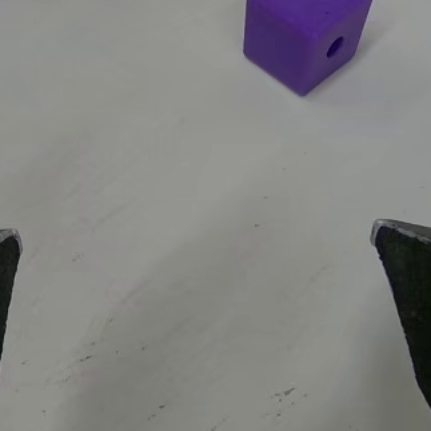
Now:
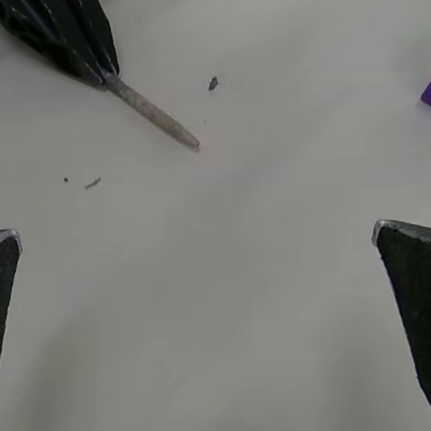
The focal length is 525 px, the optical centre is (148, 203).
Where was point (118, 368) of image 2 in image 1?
out of view
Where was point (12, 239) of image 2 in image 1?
on the gripper
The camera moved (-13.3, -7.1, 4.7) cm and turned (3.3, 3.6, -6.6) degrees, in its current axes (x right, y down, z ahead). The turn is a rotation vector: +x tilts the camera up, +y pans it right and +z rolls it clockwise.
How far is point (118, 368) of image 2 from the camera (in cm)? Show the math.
In image 1: out of view, so can't triangulate
Depth by eye ≈ 14.0 cm
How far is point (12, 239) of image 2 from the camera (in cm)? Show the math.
In image 1: it moves with the camera, so can't triangulate
Depth by eye ≈ 10.1 cm
